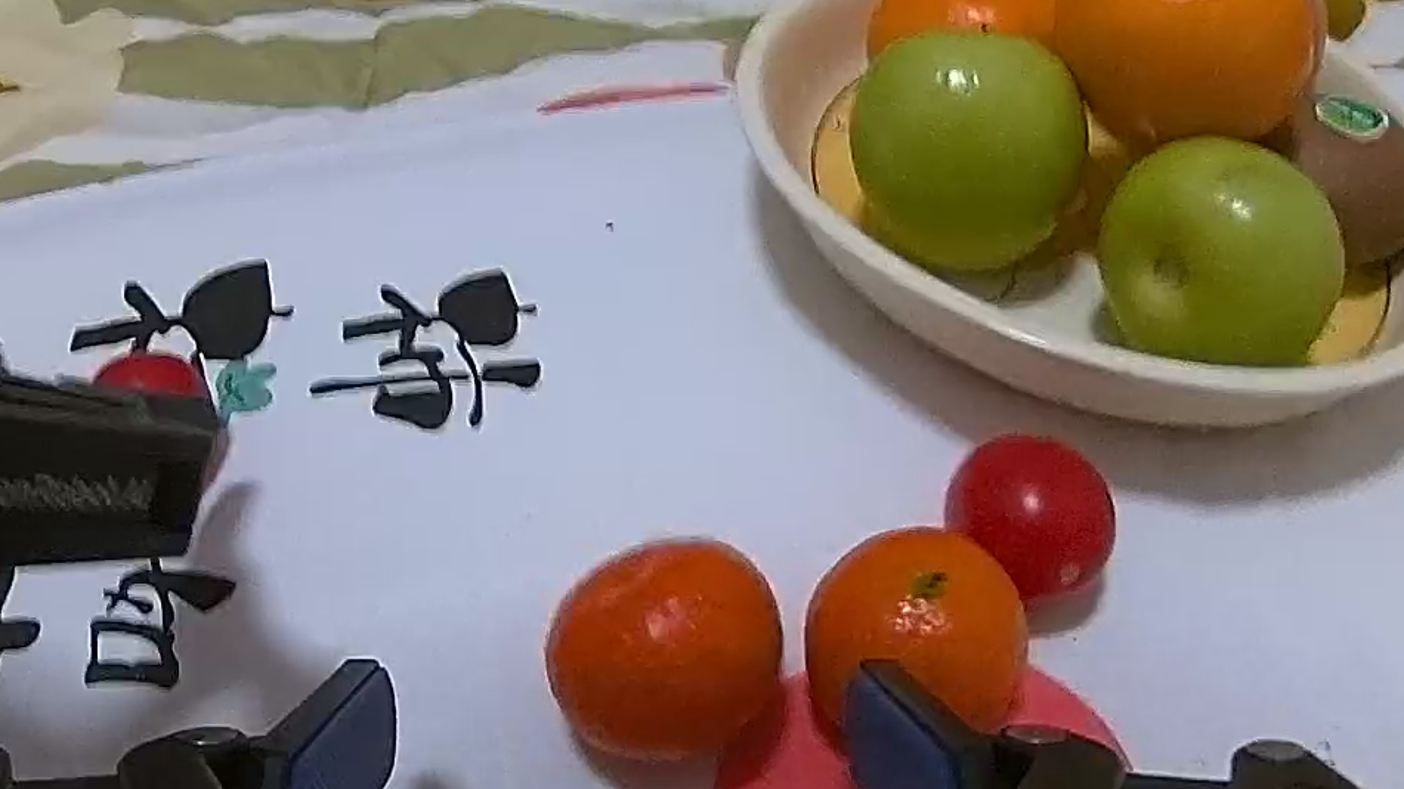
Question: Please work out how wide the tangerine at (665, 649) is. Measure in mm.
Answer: approx. 37 millimeters

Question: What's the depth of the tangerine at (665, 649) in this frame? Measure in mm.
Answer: approx. 162 millimeters

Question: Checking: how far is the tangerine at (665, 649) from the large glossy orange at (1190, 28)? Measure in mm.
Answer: approx. 166 millimeters

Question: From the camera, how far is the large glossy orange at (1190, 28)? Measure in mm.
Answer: approx. 198 millimeters

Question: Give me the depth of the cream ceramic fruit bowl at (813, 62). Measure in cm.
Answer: approx. 28.9 centimeters

